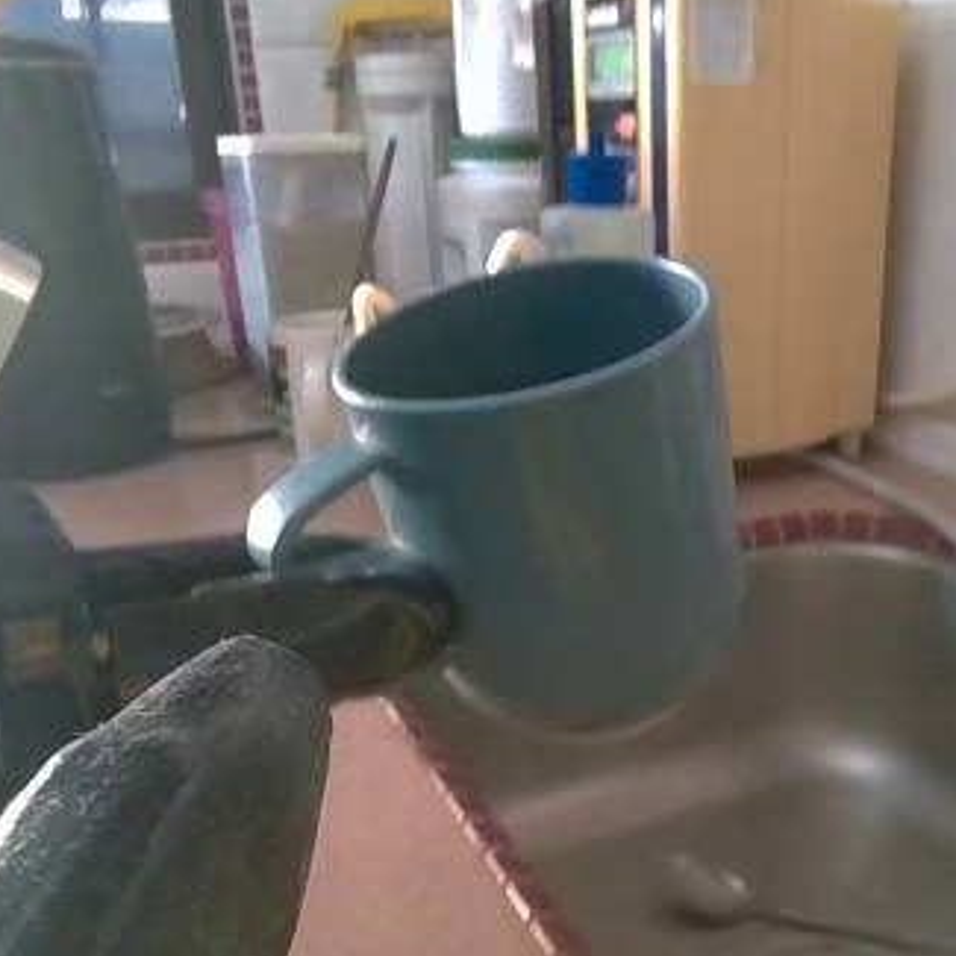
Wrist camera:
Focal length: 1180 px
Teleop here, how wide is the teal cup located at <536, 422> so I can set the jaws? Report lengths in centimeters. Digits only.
10.1
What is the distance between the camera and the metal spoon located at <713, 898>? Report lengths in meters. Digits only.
0.614
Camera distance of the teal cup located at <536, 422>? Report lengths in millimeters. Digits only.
225
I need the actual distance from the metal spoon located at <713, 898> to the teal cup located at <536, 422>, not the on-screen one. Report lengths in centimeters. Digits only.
43.2
